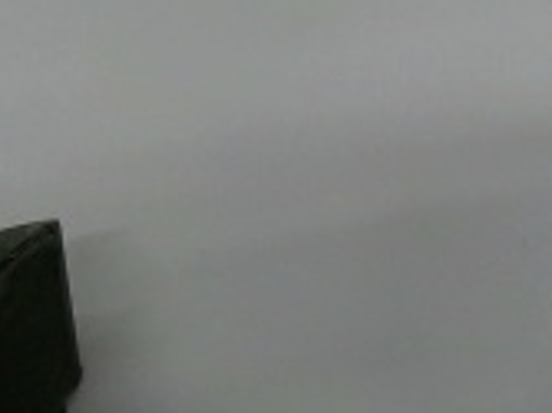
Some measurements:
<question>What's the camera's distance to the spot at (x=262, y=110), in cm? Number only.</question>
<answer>12.7</answer>
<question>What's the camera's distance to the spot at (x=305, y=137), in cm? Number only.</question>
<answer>12.4</answer>
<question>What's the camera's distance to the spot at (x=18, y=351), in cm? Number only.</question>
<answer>8.0</answer>
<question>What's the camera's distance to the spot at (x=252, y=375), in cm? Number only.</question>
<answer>10.8</answer>
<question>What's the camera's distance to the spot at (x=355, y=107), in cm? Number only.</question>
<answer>12.5</answer>
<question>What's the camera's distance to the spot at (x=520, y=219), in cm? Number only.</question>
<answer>11.4</answer>
